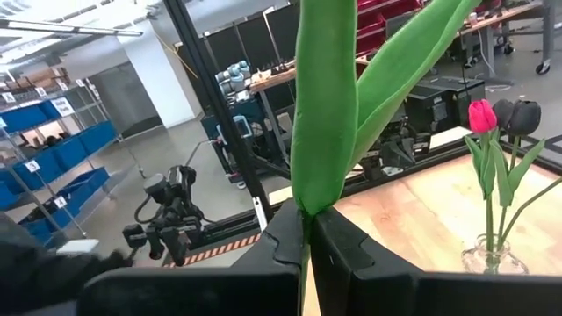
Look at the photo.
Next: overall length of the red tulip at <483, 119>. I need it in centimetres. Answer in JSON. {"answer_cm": 4.6}
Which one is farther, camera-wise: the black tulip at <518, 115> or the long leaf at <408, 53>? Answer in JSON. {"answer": "black tulip"}
